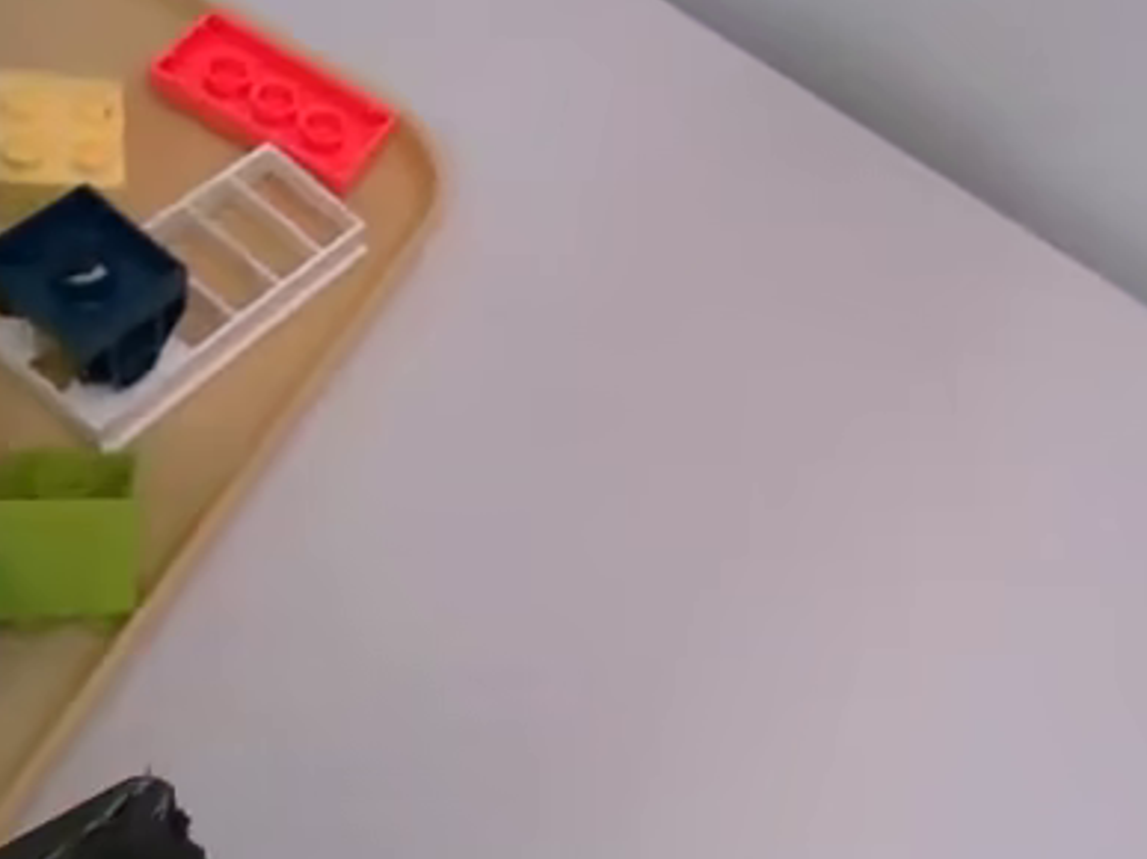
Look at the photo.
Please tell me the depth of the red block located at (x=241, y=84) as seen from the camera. about 34.9 centimeters
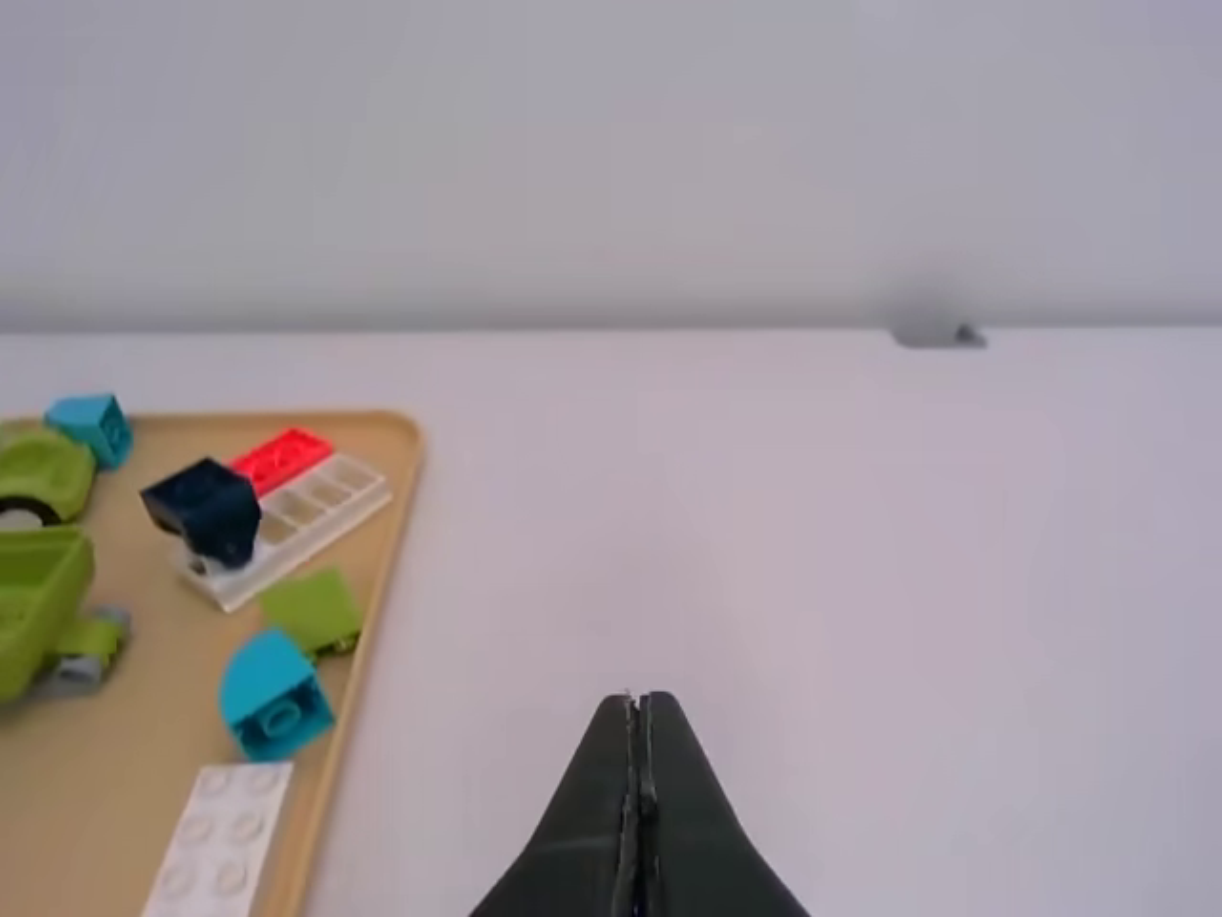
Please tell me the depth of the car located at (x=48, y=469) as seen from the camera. about 36.7 centimeters
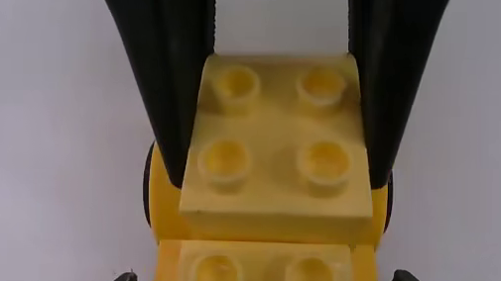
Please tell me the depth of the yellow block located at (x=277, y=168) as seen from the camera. about 6.8 centimeters
